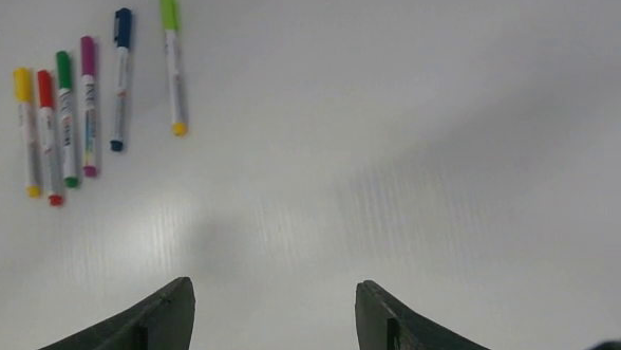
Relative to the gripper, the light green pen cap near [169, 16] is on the left.
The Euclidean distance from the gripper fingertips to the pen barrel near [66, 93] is 14.1 in.
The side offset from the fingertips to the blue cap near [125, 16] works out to 6.1 in left.
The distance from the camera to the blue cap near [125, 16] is 15.2 in.
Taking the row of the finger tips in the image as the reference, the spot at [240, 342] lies below it.
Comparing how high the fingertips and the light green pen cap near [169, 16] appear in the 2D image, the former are lower.
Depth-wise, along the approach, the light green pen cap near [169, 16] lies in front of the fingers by 12.1 in.
